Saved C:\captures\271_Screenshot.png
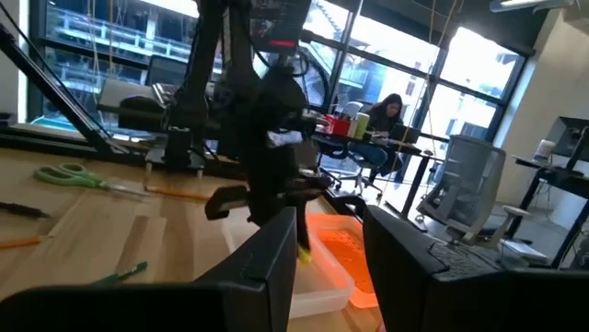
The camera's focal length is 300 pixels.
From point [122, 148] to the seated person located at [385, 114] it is two hundred seventy-three centimetres.
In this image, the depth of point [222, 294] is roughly four centimetres.
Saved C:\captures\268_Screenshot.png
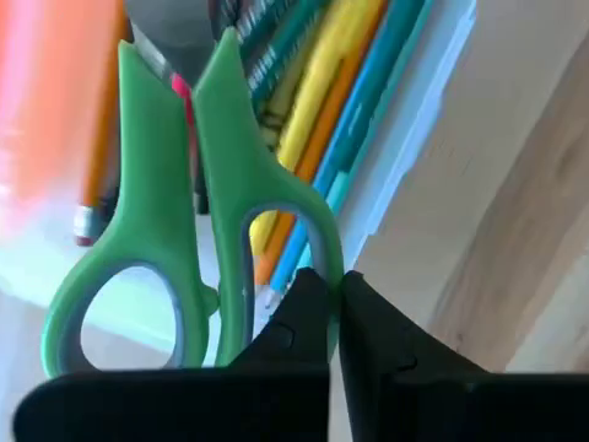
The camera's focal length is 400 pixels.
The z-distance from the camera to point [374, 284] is eighteen centimetres.
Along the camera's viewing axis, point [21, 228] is seventeen centimetres out.
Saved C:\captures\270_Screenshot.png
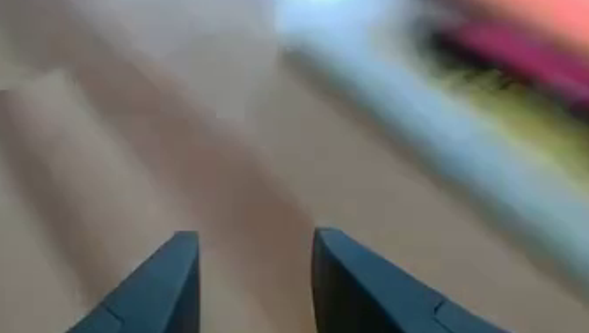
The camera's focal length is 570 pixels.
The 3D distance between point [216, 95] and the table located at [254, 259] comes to nine centimetres.
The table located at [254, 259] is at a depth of twenty centimetres.
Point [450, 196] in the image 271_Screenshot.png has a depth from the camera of two hundred thirty-two centimetres.
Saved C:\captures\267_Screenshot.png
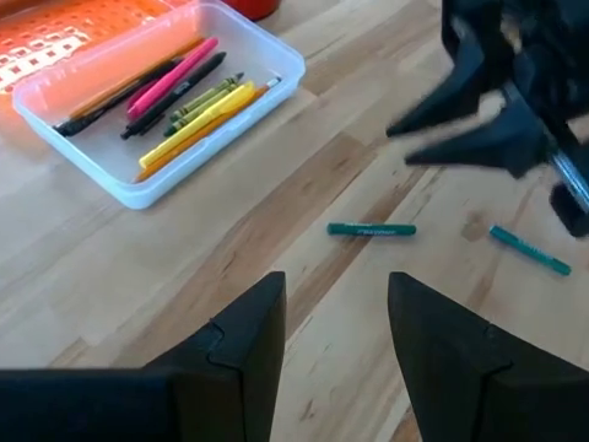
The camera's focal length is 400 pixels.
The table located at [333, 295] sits twenty-nine centimetres from the camera.
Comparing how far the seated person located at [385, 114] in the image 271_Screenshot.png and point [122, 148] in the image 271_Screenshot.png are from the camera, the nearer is point [122, 148] in the image 271_Screenshot.png.
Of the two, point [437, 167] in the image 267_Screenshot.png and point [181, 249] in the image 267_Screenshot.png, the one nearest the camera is point [181, 249] in the image 267_Screenshot.png.
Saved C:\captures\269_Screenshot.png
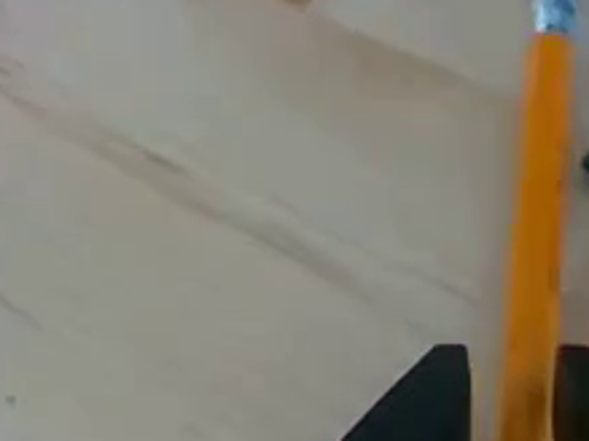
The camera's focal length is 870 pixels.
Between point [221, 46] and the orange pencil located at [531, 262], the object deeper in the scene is point [221, 46].
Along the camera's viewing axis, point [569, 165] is fourteen centimetres out.
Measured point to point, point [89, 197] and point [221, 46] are four centimetres apart.
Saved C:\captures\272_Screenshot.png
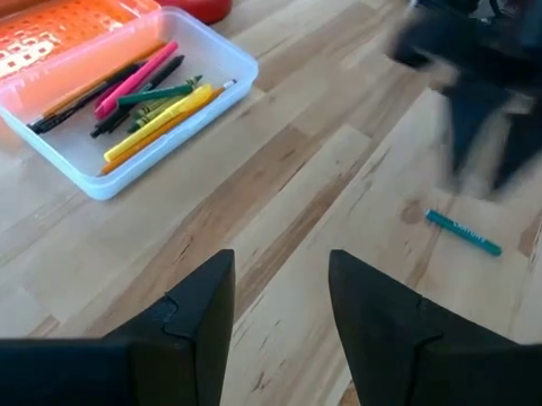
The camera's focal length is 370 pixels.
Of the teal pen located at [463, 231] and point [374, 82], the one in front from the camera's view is the teal pen located at [463, 231].
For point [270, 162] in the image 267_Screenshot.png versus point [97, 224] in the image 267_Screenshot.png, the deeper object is point [270, 162] in the image 267_Screenshot.png.
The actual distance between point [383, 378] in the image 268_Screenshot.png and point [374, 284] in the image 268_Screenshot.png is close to twelve centimetres.
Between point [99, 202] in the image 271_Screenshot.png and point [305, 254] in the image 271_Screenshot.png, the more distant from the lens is point [99, 202] in the image 271_Screenshot.png.
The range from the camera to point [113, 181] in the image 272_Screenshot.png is twenty-eight centimetres.
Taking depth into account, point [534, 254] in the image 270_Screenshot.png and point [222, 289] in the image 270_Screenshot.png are eleven centimetres apart.
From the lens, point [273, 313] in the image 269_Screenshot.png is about thirteen centimetres away.
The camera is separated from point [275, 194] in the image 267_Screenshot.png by thirty-three centimetres.
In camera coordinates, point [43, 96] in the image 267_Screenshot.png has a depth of thirty-two centimetres.
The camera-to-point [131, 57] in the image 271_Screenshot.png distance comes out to three hundred two centimetres.
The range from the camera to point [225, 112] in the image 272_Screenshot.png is thirty-eight centimetres.
